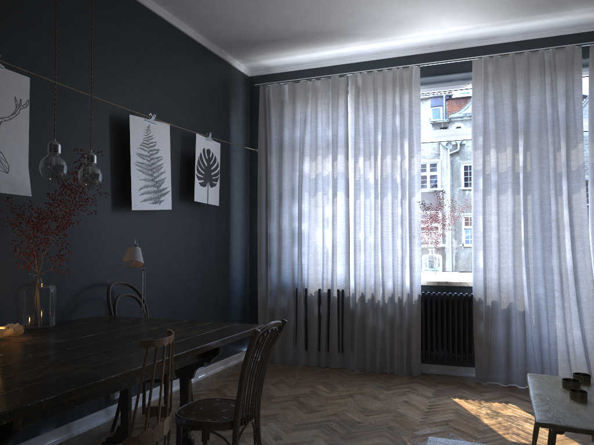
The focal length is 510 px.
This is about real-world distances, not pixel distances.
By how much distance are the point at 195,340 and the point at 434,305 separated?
109 inches

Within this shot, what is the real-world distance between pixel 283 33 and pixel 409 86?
1.21 m

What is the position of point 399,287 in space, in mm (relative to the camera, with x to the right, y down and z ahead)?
(920, 512, 4620)

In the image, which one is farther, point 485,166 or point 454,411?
point 485,166

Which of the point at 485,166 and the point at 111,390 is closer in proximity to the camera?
the point at 111,390

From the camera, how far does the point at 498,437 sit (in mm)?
3092

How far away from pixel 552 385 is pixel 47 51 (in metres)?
3.19

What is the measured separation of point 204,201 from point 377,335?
195 cm

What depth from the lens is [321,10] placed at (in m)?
4.02

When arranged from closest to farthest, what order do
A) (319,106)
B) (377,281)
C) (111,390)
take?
1. (111,390)
2. (377,281)
3. (319,106)

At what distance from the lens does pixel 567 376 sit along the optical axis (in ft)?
13.4

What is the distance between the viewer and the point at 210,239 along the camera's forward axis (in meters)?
4.68

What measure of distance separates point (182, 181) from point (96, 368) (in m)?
2.65

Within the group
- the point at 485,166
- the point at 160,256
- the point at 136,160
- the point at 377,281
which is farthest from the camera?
the point at 377,281

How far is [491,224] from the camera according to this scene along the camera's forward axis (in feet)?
14.2

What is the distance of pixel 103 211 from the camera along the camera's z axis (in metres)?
3.42

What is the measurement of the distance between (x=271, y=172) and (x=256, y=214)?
19.1 inches

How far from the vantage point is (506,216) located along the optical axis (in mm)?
4296

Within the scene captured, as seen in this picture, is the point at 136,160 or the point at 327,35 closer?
the point at 136,160

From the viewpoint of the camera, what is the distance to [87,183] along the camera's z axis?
242 centimetres

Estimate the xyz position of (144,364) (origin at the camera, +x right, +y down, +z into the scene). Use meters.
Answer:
(-0.49, 0.43, 1.64)

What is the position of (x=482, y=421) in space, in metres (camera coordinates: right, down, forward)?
(1.22, 1.26, 3.38)

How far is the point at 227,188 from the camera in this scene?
4.98m
